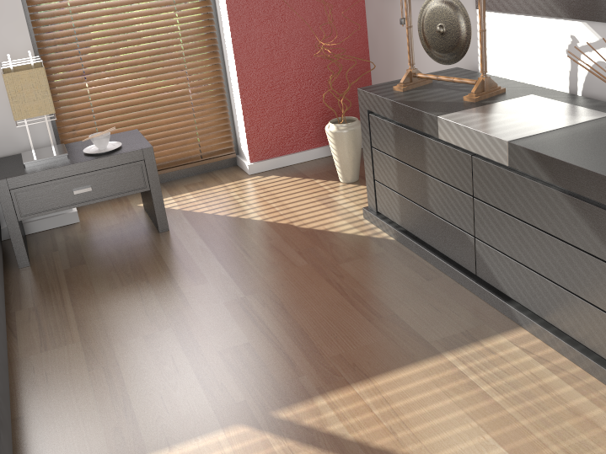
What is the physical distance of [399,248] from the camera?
10.2 feet

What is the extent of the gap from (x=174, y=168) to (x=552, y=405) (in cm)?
270

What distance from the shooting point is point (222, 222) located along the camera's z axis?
3.59 m

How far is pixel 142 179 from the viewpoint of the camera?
11.3ft

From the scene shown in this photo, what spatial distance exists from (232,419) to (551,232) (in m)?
1.08

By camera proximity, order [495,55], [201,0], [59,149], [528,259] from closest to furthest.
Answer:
[528,259]
[495,55]
[59,149]
[201,0]

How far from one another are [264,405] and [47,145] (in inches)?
81.6

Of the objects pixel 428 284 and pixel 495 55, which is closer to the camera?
pixel 428 284

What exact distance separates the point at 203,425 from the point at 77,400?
1.52 ft

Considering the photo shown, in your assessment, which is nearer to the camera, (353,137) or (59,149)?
(59,149)

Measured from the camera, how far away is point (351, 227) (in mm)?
3352

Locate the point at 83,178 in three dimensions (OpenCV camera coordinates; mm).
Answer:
(-989, -221, 3350)

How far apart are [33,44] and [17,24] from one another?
34 centimetres

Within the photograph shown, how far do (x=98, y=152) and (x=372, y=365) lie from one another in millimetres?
1766

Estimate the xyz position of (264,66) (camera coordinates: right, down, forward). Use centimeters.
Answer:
(-21, -88, 406)

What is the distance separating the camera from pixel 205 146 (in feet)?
14.0

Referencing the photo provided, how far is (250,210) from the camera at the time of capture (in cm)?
369

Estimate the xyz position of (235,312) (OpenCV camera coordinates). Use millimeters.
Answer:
(-248, 316, 2752)

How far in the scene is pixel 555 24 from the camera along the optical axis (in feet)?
9.13

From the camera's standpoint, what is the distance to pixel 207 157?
4283 millimetres

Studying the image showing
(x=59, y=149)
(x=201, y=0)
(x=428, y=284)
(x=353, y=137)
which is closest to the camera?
(x=428, y=284)

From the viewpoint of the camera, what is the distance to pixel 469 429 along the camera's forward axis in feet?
6.60

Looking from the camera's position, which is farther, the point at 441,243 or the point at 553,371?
the point at 441,243
